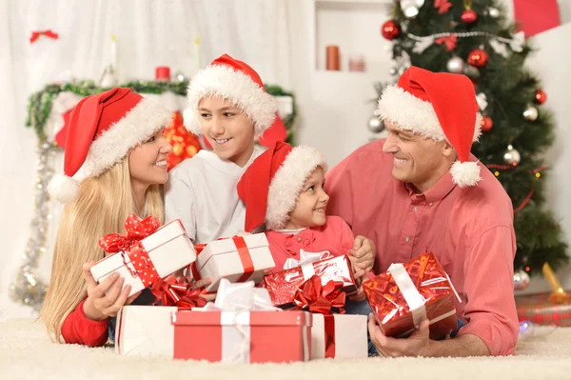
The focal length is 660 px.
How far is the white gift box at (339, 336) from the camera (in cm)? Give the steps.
Opposite edges: (311, 336), (367, 336)
Real size ≈ 16.4 cm
Apparent size = 367 − 311 = 56 px
Depth = focal length × real size ÷ apparent size = 660 × 16.4 ÷ 56 = 193.3 cm
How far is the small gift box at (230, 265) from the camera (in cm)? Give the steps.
Opposite edges: (197, 269), (271, 254)
Real size ≈ 23.7 cm
Apparent size = √((271 − 197)² + (269 − 254)²) = 76 px
Depth = focal length × real size ÷ apparent size = 660 × 23.7 ÷ 76 = 205.8 cm
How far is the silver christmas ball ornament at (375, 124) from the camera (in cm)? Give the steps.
Opposite edges: (375, 115), (375, 133)
Real size ≈ 11.1 cm
Apparent size = 133 − 115 = 18 px
Depth = focal length × real size ÷ apparent size = 660 × 11.1 ÷ 18 = 407.0 cm
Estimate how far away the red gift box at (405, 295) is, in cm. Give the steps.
Opposite edges: (396, 262), (437, 340)
Real size ≈ 23.8 cm
Apparent size = √((437 − 396)² + (340 − 262)²) = 88 px
Depth = focal length × real size ÷ apparent size = 660 × 23.8 ÷ 88 = 178.5 cm
